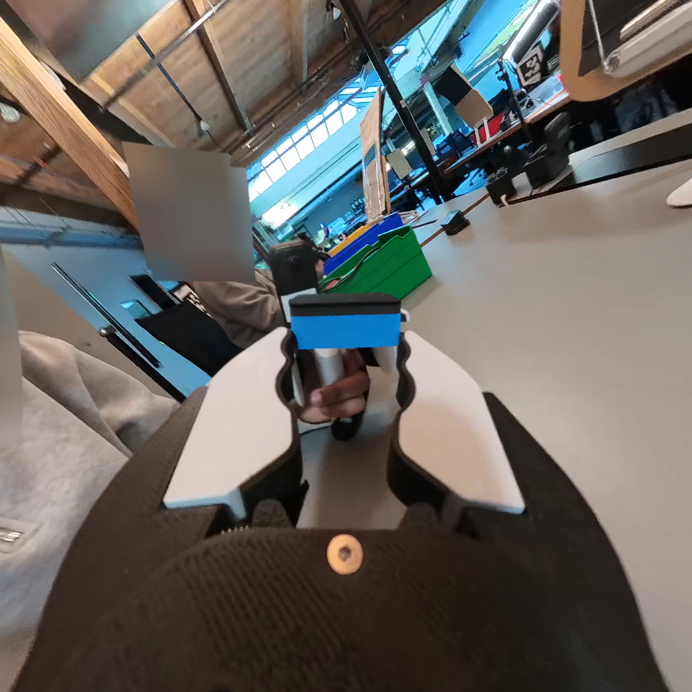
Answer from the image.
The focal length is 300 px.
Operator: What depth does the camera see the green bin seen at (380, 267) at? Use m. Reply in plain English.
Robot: That's 0.532 m.
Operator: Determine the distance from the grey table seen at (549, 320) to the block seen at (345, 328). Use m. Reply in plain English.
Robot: Around 0.223 m.
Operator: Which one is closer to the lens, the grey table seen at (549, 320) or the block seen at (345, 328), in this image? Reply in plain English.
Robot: The nearer one is the block.
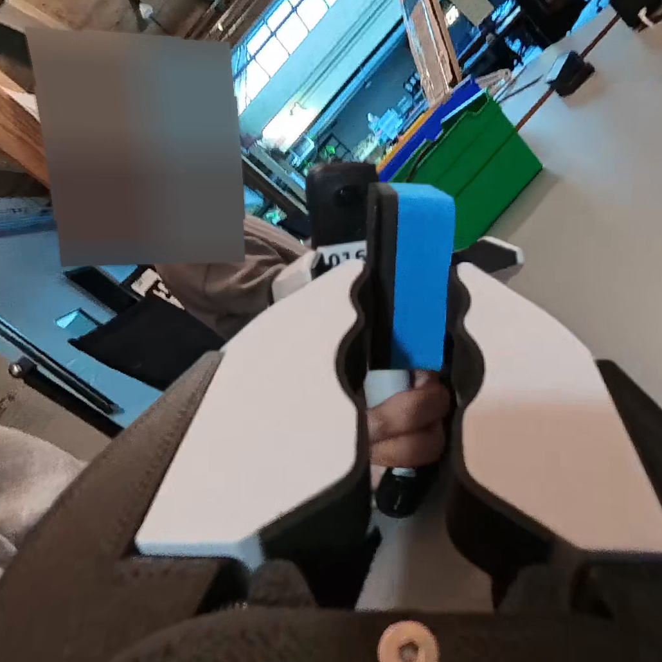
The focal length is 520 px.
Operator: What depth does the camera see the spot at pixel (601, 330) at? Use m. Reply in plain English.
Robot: That's 0.248 m.
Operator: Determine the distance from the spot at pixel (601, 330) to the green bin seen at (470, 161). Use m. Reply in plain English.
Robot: Around 0.312 m.
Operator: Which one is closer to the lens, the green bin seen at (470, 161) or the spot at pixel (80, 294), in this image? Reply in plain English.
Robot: The nearer one is the green bin seen at (470, 161).
